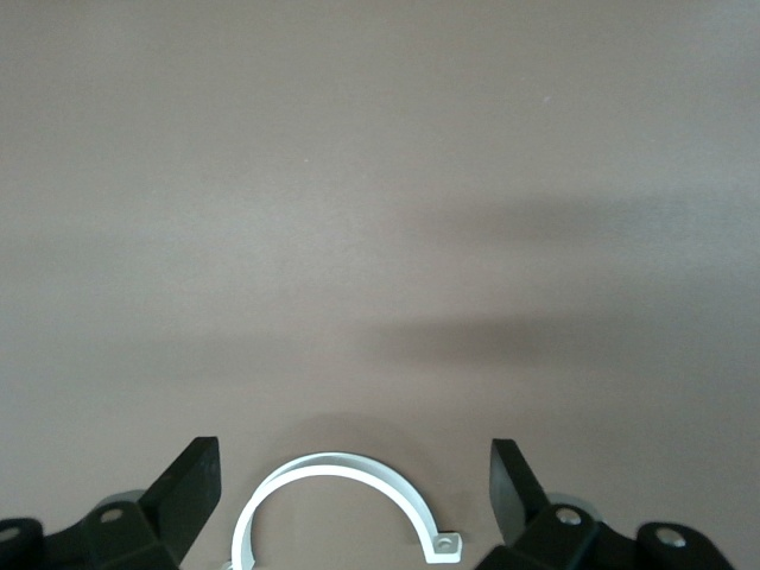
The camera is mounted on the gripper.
[INFO] gripper-frame vertical shift to the white clamp at (330, 470): down: 9.0cm
[INFO] the white clamp at (330, 470) side relative to gripper (left/right): left
[INFO] the white clamp at (330, 470) distance from lens: 34.6cm
